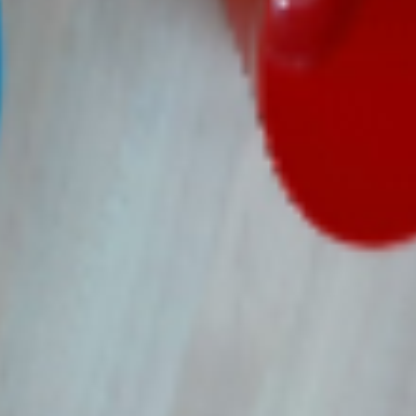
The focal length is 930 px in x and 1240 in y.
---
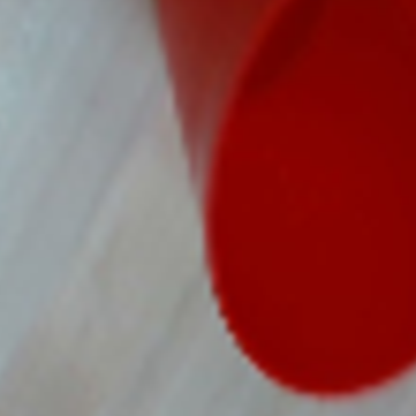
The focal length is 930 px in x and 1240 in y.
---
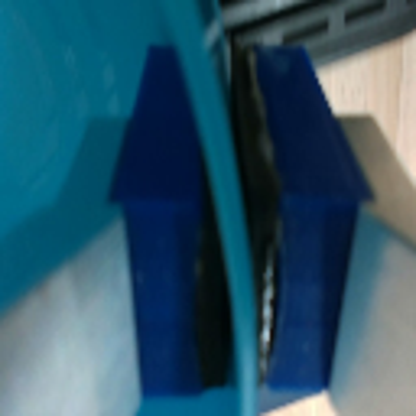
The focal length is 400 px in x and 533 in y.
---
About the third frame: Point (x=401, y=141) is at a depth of 37.8 cm.
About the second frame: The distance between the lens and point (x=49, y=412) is 28.9 cm.
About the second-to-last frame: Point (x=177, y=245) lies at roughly 28.2 cm from the camera.
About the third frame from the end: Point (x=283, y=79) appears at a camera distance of 30.9 cm.
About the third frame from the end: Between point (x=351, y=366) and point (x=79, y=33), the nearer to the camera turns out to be point (x=79, y=33).
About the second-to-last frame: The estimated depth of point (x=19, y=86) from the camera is 25.2 cm.
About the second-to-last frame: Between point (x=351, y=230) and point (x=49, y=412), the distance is 10.9 cm.
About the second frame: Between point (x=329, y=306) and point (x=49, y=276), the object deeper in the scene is point (x=49, y=276).
